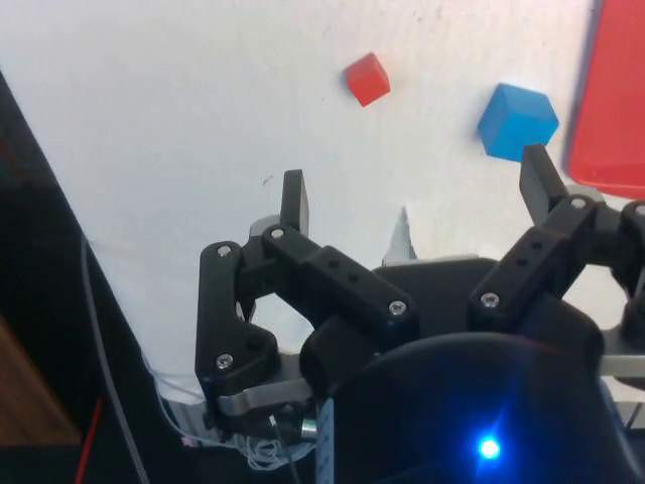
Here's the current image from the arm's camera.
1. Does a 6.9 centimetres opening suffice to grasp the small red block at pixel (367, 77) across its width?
Yep.
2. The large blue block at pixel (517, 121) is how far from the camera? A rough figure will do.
~55 centimetres.
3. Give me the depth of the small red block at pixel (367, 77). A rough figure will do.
~54 centimetres.
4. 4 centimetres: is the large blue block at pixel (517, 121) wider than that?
Yep.
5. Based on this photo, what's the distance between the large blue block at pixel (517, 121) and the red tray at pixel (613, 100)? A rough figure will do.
~11 centimetres.
